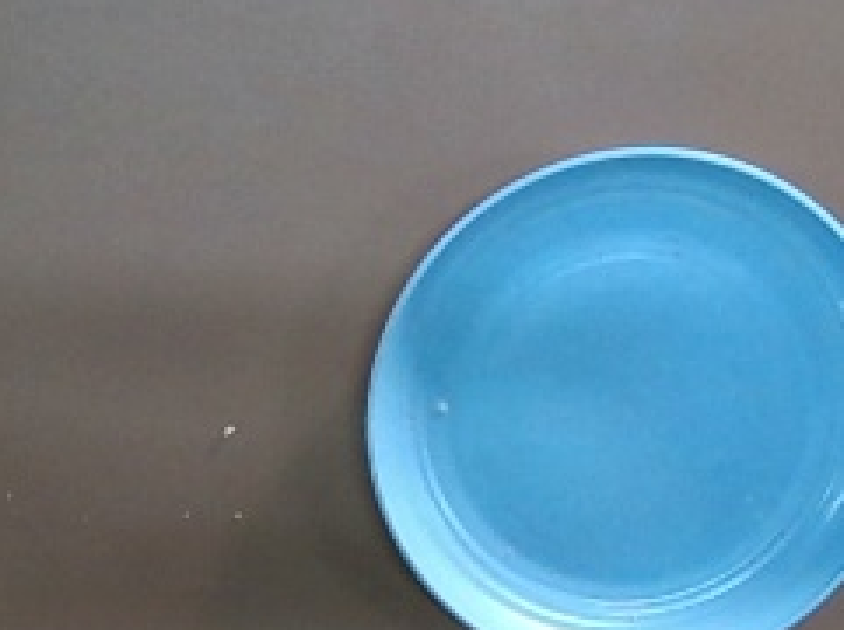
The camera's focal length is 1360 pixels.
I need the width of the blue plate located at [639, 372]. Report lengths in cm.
Approximately 20cm.
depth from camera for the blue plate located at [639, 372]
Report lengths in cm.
Approximately 51cm.
